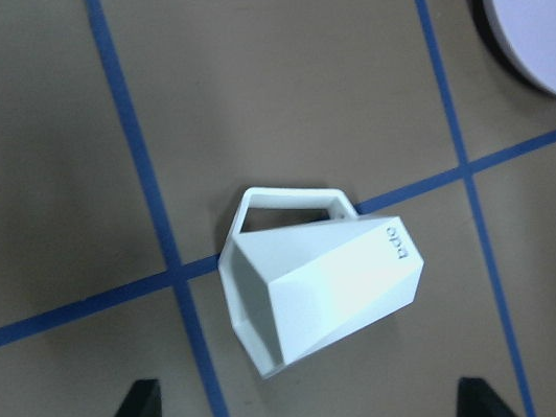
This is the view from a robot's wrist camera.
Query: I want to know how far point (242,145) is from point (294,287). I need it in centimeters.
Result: Around 11.4 cm
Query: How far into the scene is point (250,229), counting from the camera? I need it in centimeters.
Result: Around 32.0 cm
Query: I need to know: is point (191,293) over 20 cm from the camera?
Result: Yes
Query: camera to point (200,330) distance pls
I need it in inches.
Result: Around 12.1 in
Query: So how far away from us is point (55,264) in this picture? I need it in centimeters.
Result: Around 27.8 cm
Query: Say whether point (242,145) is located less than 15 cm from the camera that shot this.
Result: No
